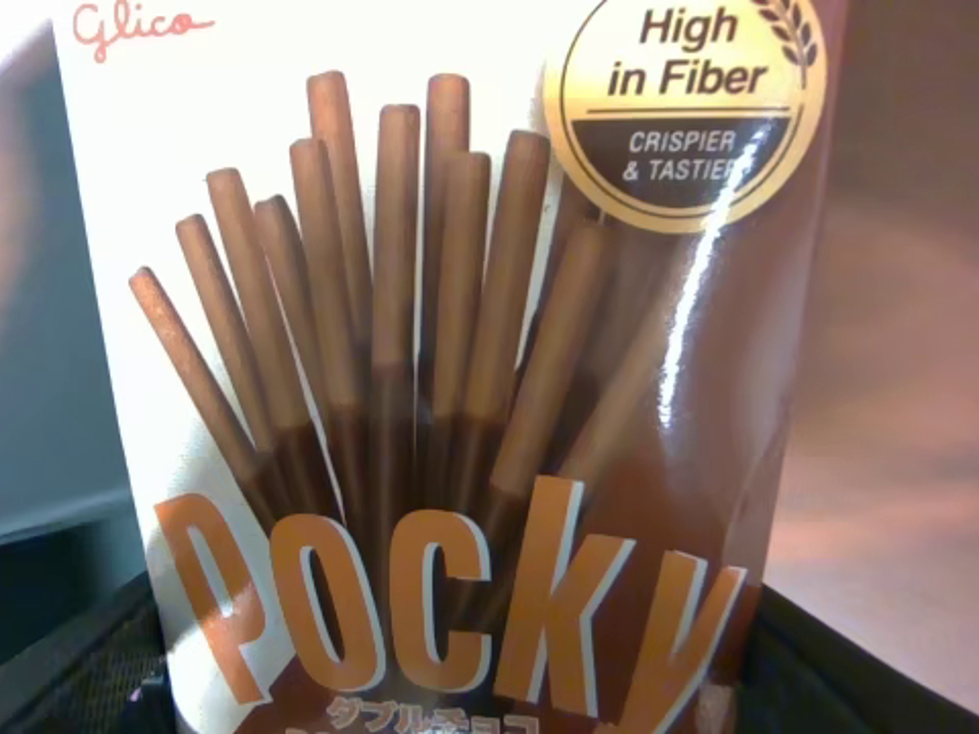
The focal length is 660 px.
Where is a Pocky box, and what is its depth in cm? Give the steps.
Location: (451, 211)
Edge pixels: (111, 367), (792, 367)
Span in the image = 792 - 111 = 681 px
True span ~ 7.3 cm
Distance from the camera = focal length * true span / span in the image = 660 * 7.3 / 681 = 7.1 cm
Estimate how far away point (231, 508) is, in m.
0.076
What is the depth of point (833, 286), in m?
0.184
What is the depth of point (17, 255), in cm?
35.8
